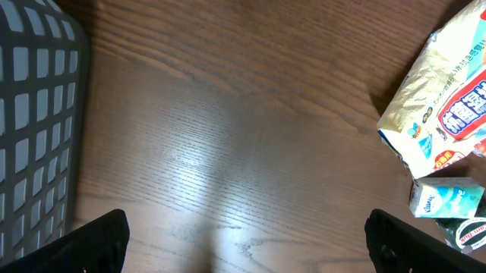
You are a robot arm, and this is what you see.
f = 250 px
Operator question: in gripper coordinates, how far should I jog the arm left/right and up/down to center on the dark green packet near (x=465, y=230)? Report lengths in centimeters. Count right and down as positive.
[+31.0, +19.8]
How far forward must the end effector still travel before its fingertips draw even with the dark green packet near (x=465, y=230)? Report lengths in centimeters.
18.1
